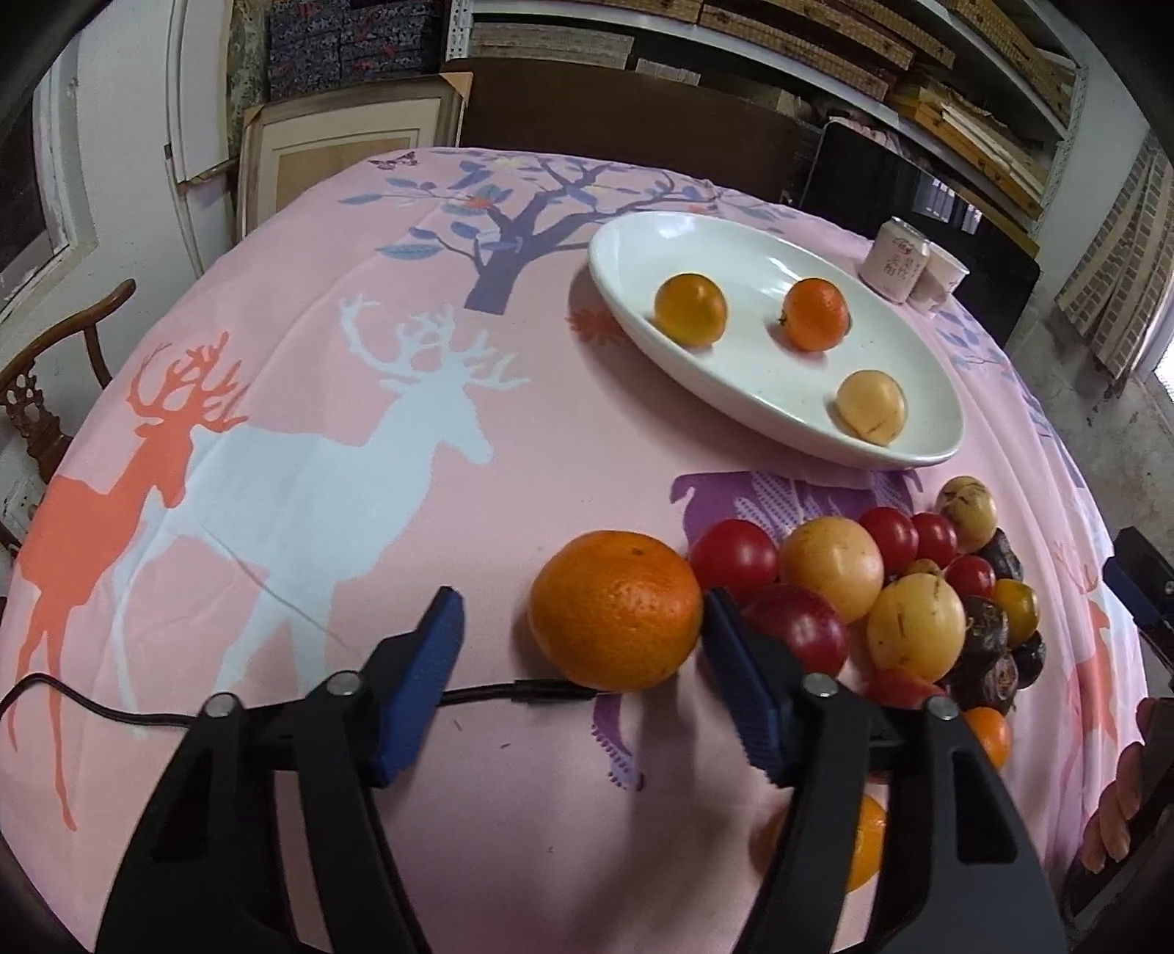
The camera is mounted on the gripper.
Operator: What's the minimum gripper opening that fits around the small orange fruit located at (613,601)?
Robot: 4.4 cm
Operator: Length of the straight line joining the red fruit located at (792,614) and the small orange fruit located at (613,601)?
Robot: 5.3 cm
